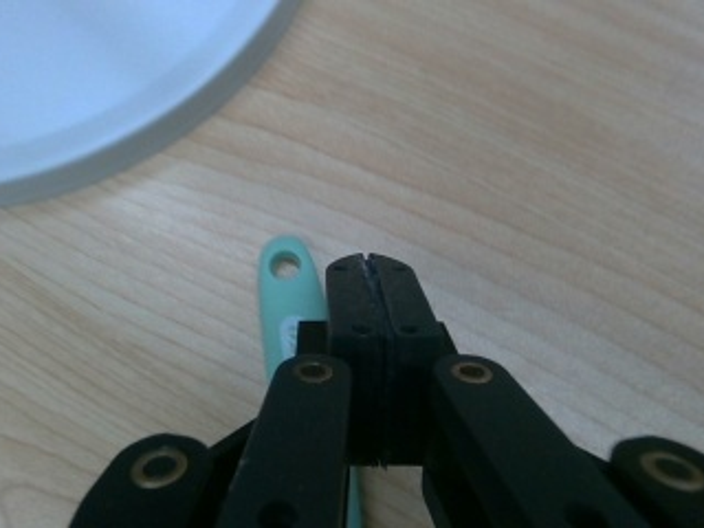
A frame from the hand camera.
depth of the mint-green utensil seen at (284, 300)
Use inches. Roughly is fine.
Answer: 5 in
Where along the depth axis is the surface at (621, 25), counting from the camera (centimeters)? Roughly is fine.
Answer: 15 cm
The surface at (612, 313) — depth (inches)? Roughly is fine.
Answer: 5 in
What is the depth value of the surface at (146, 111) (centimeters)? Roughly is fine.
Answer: 13 cm
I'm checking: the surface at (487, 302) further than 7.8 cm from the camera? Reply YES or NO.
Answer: YES
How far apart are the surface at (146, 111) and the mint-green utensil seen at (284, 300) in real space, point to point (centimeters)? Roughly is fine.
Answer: 7 cm
